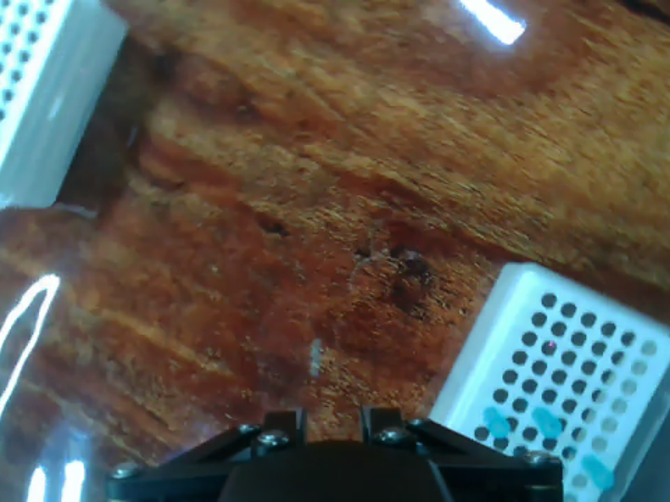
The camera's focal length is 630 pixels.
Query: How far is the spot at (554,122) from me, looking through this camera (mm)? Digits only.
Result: 358
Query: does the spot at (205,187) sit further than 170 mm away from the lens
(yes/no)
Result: yes
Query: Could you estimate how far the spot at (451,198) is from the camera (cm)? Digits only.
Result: 36
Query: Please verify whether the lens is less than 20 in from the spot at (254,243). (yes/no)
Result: yes
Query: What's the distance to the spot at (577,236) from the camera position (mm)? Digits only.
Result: 358
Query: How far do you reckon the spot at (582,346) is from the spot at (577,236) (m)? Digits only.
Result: 0.08
